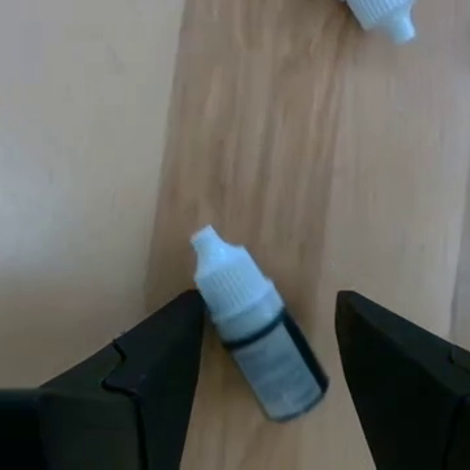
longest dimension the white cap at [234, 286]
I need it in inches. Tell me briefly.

Approximately 0.7 inches.

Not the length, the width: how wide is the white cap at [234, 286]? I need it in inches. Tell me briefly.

Maybe 0.5 inches.

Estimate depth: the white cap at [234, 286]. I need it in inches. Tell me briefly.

3.3 inches or so.

